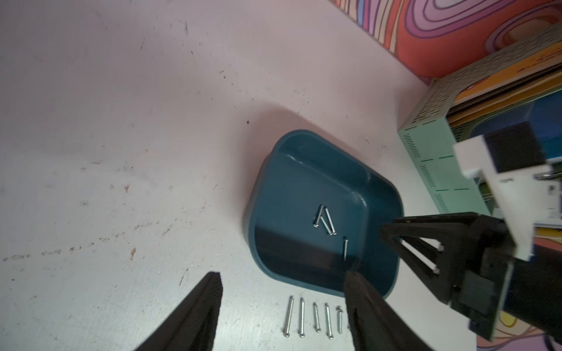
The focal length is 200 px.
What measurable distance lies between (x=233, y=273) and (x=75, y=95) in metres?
0.244

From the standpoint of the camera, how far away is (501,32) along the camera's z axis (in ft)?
1.373

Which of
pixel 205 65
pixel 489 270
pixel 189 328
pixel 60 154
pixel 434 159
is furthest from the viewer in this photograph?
pixel 434 159

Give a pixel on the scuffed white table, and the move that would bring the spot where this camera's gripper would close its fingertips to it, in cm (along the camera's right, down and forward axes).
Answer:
(121, 121), offset (-17.0, -10.2, 11.5)

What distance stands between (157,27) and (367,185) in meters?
0.356

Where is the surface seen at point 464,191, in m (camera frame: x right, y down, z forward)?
(0.390, 0.037, 0.416)

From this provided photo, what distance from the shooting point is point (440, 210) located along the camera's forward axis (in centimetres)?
48.1

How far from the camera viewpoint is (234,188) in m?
0.257

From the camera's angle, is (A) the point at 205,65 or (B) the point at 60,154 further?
(A) the point at 205,65

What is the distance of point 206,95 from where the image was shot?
25.4cm

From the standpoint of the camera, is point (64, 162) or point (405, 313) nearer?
point (64, 162)

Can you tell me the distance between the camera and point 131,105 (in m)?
0.215

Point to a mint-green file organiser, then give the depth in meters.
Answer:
(426, 152), 0.426 meters

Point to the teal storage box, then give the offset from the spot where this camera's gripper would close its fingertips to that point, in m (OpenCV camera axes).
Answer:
[299,182], offset (0.028, -0.037, 0.206)

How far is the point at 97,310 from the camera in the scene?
0.184 meters

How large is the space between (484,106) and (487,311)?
1.273 feet

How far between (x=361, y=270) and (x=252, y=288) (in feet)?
0.613

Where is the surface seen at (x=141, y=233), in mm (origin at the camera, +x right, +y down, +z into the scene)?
(-146, 60, 206)

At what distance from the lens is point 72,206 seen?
0.606 feet

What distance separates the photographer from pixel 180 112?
0.238 m
